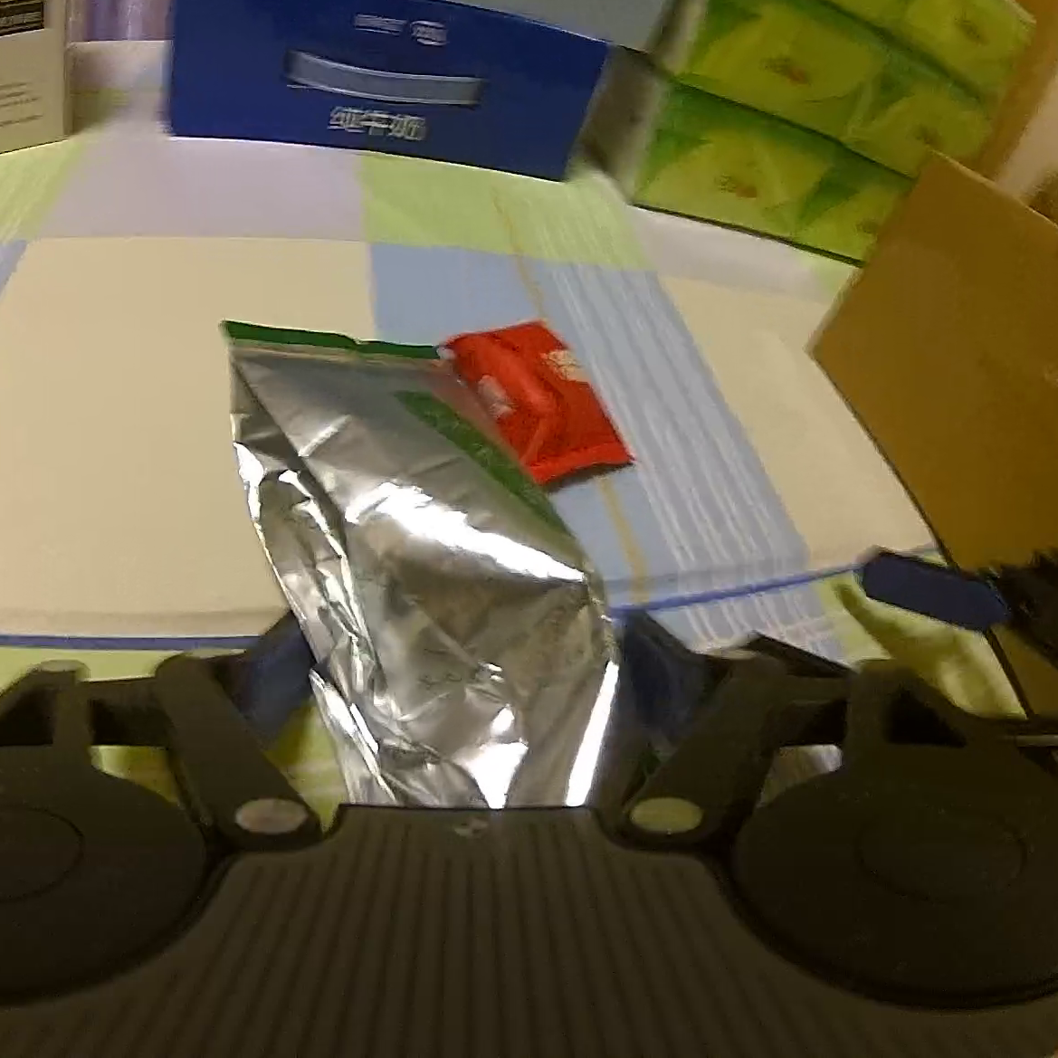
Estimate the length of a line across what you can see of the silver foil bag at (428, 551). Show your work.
Real size ≈ 6.1 cm
Edges: (288, 601), (553, 508)
Size in pixels = √((553 − 288)² + (601 − 508)²) = 281 px
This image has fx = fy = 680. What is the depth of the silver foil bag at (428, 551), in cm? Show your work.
Distance from the camera = focal length × real size ÷ size in pixels = 680 × 6.1 ÷ 281 = 14.8 cm
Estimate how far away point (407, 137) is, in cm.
32.8
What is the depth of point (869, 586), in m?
0.193
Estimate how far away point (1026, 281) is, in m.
0.194
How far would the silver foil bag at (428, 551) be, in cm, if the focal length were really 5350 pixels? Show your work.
Distance from the camera = focal length × real size ÷ size in pixels = 5350 × 6.1 ÷ 281 = 116.1 cm
